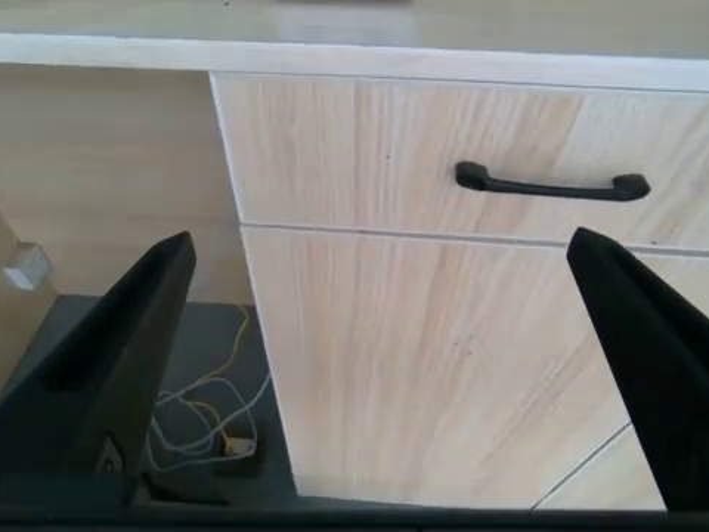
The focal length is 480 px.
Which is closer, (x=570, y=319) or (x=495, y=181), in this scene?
(x=495, y=181)

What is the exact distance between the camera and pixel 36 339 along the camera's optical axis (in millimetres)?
1210

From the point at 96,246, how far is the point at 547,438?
1121 millimetres

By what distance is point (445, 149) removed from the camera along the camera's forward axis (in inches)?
13.21

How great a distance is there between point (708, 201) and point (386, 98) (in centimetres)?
27.5

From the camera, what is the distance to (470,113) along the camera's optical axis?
31.0cm

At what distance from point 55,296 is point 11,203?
1.069ft

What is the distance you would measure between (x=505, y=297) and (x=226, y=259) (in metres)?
0.896

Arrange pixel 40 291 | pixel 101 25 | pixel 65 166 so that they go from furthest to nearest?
pixel 40 291 > pixel 65 166 > pixel 101 25

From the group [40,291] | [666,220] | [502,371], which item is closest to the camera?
[666,220]

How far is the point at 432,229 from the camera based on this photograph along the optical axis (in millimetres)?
405

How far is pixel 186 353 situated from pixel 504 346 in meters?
0.833

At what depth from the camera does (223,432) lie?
1090 millimetres

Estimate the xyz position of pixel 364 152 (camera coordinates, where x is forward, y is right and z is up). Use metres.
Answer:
(0.337, 0.006, 0.079)

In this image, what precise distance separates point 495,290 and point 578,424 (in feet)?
1.488

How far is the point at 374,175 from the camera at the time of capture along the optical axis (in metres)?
0.354

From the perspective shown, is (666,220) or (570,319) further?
(570,319)

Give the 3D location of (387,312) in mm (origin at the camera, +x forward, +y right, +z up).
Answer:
(521, 35, -50)

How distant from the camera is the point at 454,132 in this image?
1.058 feet

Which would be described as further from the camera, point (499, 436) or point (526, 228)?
point (499, 436)

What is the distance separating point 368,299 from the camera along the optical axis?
1.635 feet

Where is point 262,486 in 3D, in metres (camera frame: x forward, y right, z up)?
(1.043, -0.200, -0.477)

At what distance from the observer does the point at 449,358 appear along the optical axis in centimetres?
60.8
